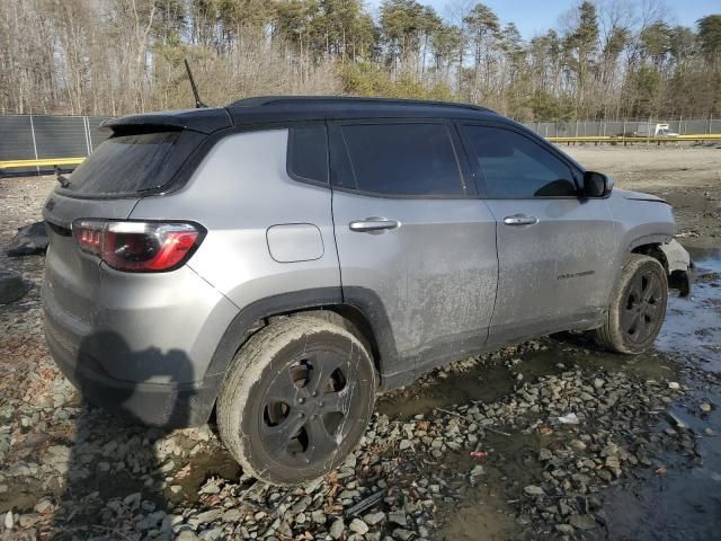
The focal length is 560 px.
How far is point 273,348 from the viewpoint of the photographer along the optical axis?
2580 millimetres

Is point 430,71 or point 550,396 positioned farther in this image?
point 430,71

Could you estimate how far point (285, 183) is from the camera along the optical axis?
2664 mm

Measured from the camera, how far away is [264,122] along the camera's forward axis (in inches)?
107

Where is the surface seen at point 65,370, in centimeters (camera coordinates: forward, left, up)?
(274, 143, -48)

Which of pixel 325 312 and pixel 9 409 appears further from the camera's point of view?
pixel 9 409

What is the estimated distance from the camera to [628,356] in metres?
4.34

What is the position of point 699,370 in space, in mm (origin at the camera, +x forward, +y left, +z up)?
(4070, -2442, -719)

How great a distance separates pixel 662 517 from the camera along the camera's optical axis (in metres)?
2.54

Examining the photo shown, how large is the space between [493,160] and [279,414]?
6.58ft

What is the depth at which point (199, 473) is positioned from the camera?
2.91 m

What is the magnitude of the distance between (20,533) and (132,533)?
0.49 meters

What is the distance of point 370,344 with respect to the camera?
302 cm

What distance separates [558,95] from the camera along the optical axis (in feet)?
227

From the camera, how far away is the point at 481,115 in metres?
3.59

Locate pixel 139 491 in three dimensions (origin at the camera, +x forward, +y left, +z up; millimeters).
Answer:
(2752, 1080, -1080)

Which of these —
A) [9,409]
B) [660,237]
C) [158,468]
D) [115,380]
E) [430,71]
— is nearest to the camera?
[115,380]

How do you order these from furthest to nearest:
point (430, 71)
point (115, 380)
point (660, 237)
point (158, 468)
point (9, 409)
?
point (430, 71)
point (660, 237)
point (9, 409)
point (158, 468)
point (115, 380)

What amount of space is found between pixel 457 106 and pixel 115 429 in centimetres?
284

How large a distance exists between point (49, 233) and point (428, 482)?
236 centimetres

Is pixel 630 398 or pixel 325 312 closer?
pixel 325 312

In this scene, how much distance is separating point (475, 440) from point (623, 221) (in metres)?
1.95

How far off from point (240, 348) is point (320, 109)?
1287 millimetres
